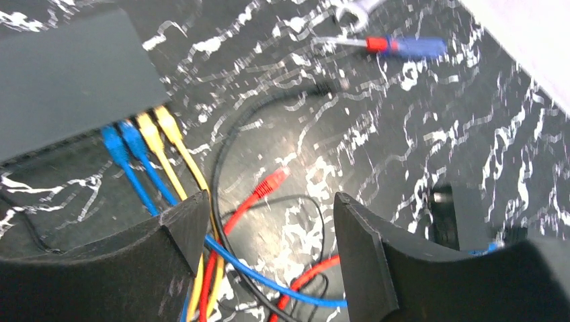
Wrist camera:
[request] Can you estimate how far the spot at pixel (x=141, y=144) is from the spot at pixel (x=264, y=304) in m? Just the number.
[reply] 0.179
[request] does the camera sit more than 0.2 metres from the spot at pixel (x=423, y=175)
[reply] yes
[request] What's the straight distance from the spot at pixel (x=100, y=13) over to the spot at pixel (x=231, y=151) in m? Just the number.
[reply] 0.191
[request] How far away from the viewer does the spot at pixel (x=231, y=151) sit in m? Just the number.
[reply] 0.292
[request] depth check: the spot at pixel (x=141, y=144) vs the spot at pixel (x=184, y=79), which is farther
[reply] spot at pixel (x=184, y=79)
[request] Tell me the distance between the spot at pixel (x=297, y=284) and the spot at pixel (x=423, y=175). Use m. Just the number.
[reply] 0.198
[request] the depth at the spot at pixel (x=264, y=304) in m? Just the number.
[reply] 0.256
